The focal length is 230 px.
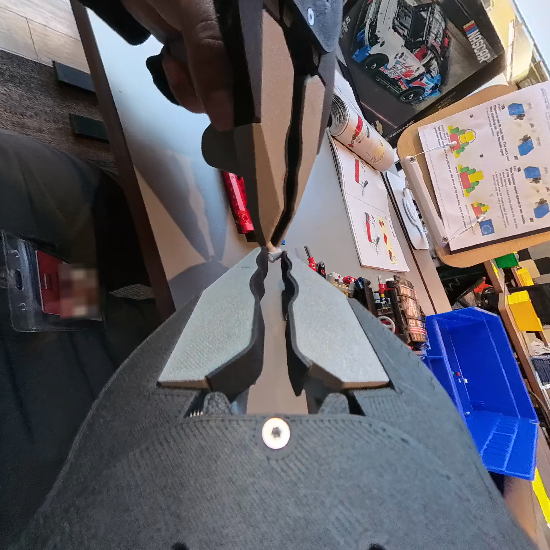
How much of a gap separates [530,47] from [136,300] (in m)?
6.536

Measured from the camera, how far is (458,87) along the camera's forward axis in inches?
19.62

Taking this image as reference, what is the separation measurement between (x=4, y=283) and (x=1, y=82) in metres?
0.952

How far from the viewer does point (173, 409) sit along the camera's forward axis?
2.26 inches

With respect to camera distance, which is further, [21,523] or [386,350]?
[21,523]

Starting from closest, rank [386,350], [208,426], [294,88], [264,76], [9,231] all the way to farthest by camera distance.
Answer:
1. [208,426]
2. [386,350]
3. [264,76]
4. [294,88]
5. [9,231]

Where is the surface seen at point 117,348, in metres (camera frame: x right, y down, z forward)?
(-0.165, 0.077, 0.241)

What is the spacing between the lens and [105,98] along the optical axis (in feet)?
0.590

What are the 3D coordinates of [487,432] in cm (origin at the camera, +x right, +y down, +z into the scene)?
(37.6, 27.8, 40.9)

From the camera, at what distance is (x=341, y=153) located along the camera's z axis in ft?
1.388

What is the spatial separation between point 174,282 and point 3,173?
0.651ft

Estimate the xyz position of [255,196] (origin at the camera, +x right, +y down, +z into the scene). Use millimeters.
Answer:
(-10, -42, 124)

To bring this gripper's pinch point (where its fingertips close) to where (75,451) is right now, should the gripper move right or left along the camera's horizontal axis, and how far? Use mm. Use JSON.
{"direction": "left", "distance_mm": 43}

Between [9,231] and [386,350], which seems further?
[9,231]

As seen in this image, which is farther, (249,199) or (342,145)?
(342,145)

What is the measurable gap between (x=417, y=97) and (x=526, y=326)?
5.897 ft

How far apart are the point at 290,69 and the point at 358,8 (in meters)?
0.824

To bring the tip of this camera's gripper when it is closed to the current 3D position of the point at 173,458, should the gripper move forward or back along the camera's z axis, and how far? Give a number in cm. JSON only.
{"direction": "back", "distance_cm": 10.7}

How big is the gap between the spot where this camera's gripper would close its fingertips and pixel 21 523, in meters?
0.248

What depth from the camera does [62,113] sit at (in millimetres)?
751

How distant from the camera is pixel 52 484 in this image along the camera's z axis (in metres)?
0.168

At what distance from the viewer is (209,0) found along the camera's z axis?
0.097 meters

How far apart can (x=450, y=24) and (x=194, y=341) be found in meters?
0.807

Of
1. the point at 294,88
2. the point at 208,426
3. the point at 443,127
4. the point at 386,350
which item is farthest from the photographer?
the point at 443,127

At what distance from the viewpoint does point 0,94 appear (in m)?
0.656

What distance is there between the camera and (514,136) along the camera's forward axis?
472 mm

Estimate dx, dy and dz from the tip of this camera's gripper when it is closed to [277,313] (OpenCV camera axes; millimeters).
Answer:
(3, 51, 70)
